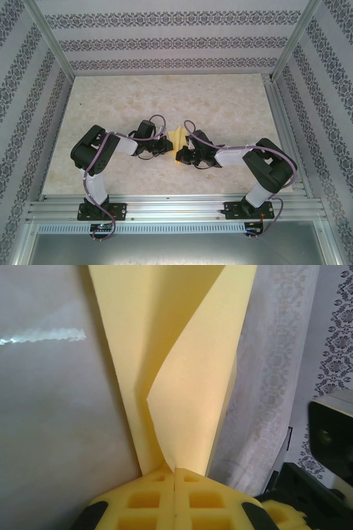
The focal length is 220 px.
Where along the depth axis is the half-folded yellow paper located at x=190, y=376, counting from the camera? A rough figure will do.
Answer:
9 centimeters
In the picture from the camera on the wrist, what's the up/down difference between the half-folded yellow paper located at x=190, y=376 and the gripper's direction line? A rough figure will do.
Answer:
up 4 centimeters
